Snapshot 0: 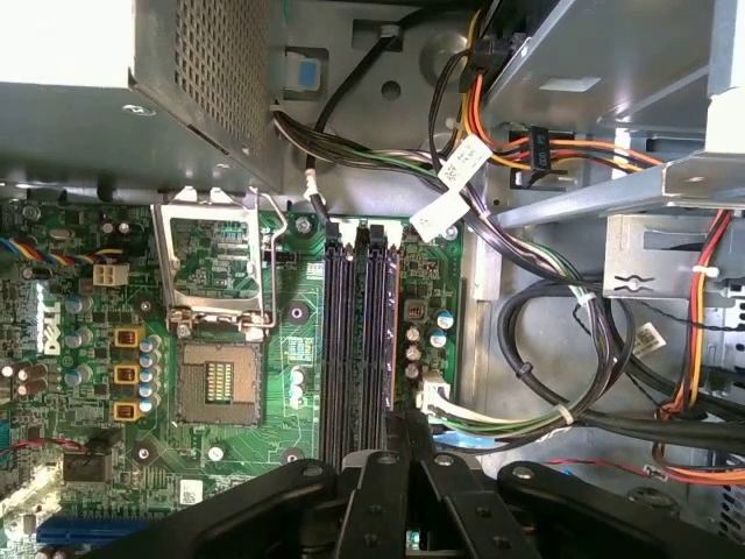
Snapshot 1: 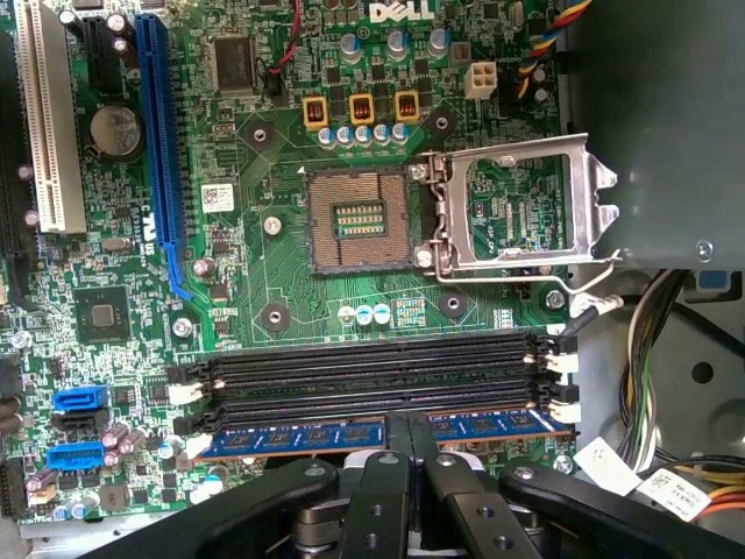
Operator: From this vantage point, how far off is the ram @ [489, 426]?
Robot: 176 millimetres
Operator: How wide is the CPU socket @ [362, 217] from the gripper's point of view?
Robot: 41 millimetres
